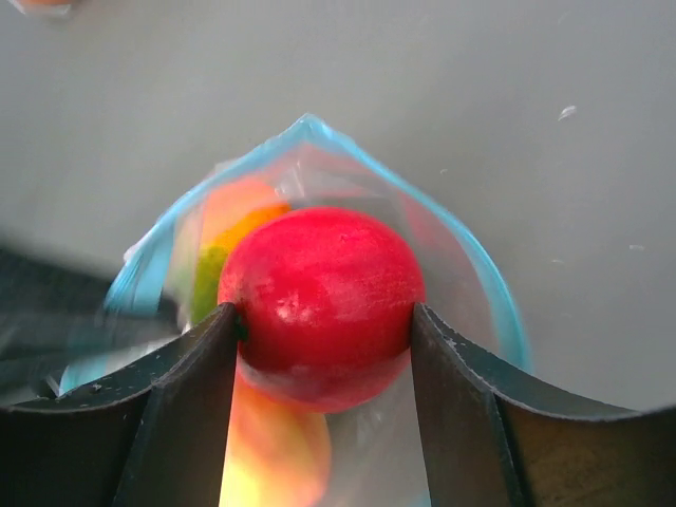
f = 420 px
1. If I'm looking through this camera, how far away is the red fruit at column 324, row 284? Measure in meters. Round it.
About 0.13 m
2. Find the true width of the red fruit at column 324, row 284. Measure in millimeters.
About 68 mm
